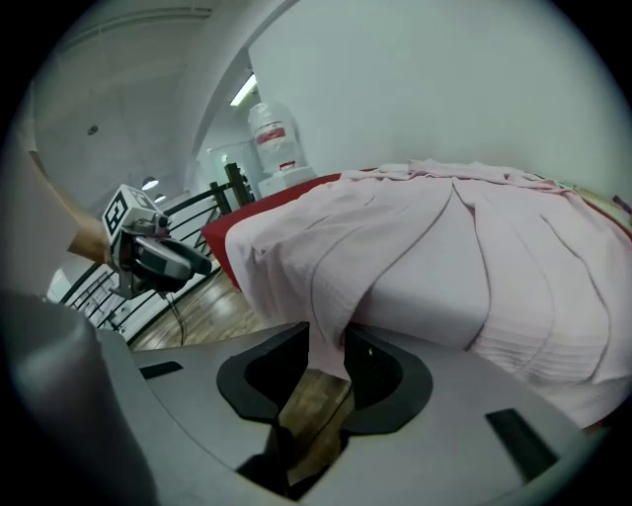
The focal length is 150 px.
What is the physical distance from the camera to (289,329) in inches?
3.62

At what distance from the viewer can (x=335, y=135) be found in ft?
2.42

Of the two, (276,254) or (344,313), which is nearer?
(344,313)

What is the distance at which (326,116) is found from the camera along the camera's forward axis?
69.2 cm

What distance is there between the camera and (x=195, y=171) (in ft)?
10.28

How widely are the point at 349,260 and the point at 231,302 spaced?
148.0 centimetres

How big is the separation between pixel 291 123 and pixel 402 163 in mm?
730

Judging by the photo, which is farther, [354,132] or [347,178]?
[354,132]

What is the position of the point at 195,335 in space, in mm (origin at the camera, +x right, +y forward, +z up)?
(-1077, 934, -710)

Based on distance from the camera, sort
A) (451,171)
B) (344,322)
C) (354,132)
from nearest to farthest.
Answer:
(344,322), (451,171), (354,132)

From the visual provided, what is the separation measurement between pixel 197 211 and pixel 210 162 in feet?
7.22

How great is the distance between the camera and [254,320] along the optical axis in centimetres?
99.7

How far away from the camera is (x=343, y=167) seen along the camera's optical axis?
82.5 centimetres

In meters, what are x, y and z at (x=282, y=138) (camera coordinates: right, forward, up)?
(-0.232, 0.739, 0.659)

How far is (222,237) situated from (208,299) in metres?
1.54

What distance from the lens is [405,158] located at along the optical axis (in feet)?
1.98

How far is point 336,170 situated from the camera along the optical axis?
861 mm
